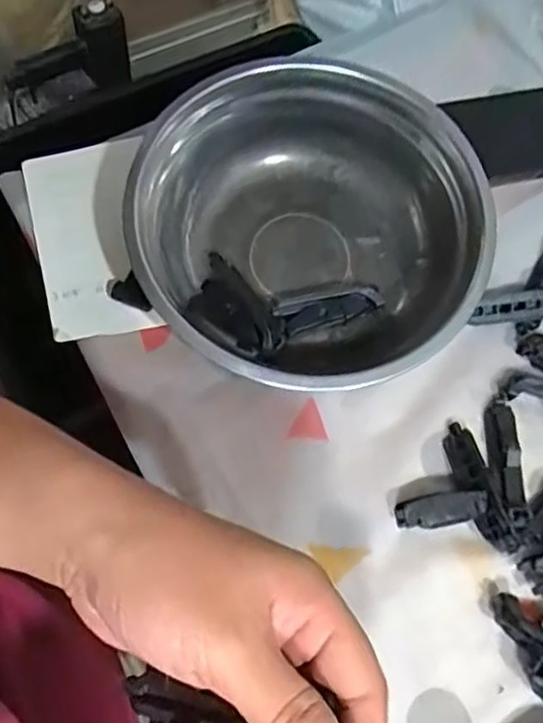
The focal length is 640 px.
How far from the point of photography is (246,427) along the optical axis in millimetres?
370

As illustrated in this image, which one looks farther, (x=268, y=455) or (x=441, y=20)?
(x=441, y=20)

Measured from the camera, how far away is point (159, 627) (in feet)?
0.61

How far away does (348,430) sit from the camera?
0.37 metres

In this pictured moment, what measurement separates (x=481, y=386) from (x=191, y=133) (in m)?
0.23

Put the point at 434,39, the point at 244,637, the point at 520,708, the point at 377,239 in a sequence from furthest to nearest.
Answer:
1. the point at 434,39
2. the point at 377,239
3. the point at 520,708
4. the point at 244,637

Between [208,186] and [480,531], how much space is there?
262 millimetres

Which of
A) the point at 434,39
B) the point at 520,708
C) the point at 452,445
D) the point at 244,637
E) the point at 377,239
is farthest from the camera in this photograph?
the point at 434,39

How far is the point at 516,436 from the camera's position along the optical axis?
378mm

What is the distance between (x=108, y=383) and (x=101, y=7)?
0.83 meters

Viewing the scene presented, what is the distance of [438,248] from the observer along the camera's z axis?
408mm

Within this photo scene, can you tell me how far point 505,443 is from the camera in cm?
37.0

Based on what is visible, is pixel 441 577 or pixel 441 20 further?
pixel 441 20

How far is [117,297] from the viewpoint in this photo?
396mm

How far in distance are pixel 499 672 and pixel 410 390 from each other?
0.16m

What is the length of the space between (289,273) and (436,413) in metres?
0.13

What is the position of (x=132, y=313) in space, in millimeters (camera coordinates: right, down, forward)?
(-86, -30, 395)

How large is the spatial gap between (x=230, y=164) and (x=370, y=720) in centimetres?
32.5

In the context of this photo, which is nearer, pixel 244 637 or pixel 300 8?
pixel 244 637

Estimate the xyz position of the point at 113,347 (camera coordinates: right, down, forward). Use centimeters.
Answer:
(-9.7, -0.9, 39.2)

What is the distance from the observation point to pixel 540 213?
448mm

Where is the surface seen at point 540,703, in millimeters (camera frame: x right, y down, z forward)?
(137, 175, 323)

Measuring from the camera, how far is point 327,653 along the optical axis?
0.20m
